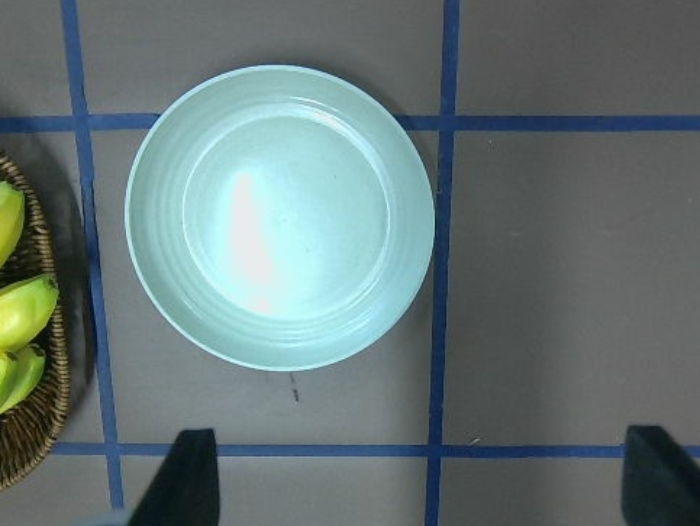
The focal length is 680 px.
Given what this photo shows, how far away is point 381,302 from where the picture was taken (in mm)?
455

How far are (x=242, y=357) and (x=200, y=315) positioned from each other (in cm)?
4.0

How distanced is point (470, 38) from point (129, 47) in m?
0.217

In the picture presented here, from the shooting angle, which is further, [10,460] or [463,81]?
[10,460]

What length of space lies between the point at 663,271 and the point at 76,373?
422 mm

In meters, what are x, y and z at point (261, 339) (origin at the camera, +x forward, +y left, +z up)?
(0.466, 0.061, -0.053)

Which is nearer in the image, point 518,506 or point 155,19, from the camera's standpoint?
point 155,19

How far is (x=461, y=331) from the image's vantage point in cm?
47.6

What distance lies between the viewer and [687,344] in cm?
47.3

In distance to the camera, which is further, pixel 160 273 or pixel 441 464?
pixel 441 464

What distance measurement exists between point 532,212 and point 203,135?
22.2 cm

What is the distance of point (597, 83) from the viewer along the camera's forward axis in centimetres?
43.4

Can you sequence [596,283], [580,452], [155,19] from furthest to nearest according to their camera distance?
1. [580,452]
2. [596,283]
3. [155,19]

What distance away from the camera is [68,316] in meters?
0.483

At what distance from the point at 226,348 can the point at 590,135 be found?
28.0cm

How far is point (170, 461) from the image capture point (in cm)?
12.7

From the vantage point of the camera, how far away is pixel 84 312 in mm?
482

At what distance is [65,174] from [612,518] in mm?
468

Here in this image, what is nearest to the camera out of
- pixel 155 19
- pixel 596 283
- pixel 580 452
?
pixel 155 19

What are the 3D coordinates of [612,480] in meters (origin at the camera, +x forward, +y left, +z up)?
(0.500, -0.197, -0.164)

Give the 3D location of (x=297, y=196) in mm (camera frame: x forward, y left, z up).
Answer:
(452, 34, 44)

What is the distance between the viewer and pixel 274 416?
0.496m

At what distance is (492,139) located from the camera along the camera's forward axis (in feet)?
1.457
